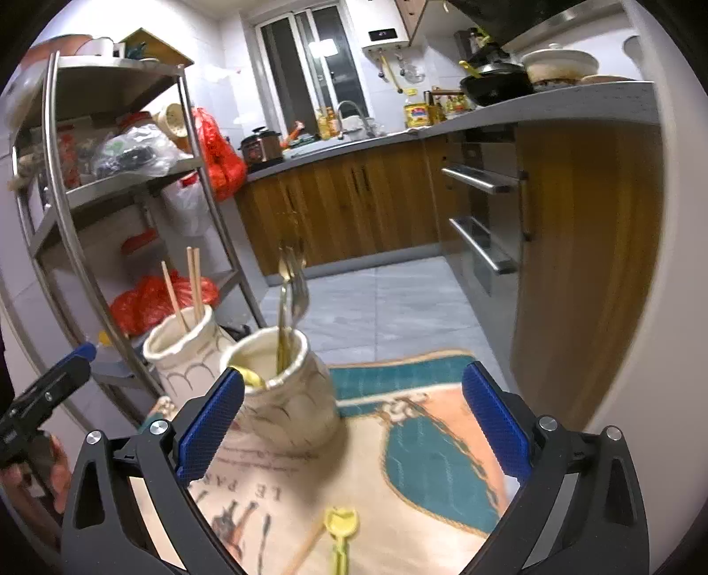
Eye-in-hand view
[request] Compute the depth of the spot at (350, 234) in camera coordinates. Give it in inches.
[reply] 64.3in
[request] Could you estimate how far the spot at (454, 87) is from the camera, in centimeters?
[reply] 134.2cm
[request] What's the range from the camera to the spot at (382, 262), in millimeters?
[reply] 1710mm
